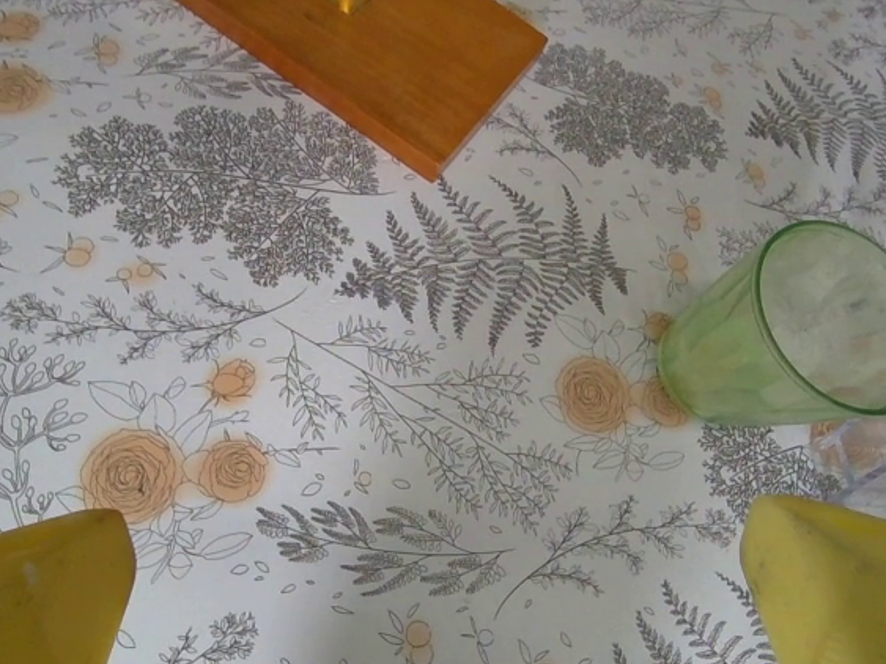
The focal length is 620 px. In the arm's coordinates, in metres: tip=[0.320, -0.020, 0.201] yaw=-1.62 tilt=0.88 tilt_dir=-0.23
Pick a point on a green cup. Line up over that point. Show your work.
Green cup: at (804, 335)
Going straight down, the gripper lands at: (340, 559)
Error right in the image ≈ 0.220 m
Error up in the image ≈ 0.100 m
Image right, in the arm's axes = (cos(yaw), sin(yaw)) = (cos(-1.62), sin(-1.62)) = (-0.049, -0.999)
Image up, in the arm's axes = (-sin(yaw), cos(yaw)) = (0.999, -0.049)
Move = error right · image right + error up · image up = 0.220 · (-0.049, -0.999) + 0.100 · (0.999, -0.049) = (0.089, -0.225) m
New position = tip + move = (0.320, -0.020) + (0.089, -0.225) = (0.409, -0.245) m
Length of the move = √(0.089² + (-0.225)²) = 0.242 m
Lined up already (within 0.02 m)? 0.242 ≥ 0.02, so no
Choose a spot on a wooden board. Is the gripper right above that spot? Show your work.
Wooden board: at (416, 68)
Going straight down, the gripper lands at: (340, 559)
Error right in the image ≈ 0.028 m
Error up in the image ≈ 0.250 m
Image right, in the arm's axes = (cos(yaw), sin(yaw)) = (cos(-1.62), sin(-1.62)) = (-0.049, -0.999)
Image up, in the arm's axes = (-sin(yaw), cos(yaw)) = (0.999, -0.049)
Move = error right · image right + error up · image up = 0.028 · (-0.049, -0.999) + 0.250 · (0.999, -0.049) = (0.248, -0.040) m
New position = tip + move = (0.320, -0.020) + (0.248, -0.040) = (0.568, -0.060) m
Length of the move = √(0.248² + (-0.040)²) = 0.251 m
Lined up (within 0.02 m)? 0.251 ≥ 0.02, so no
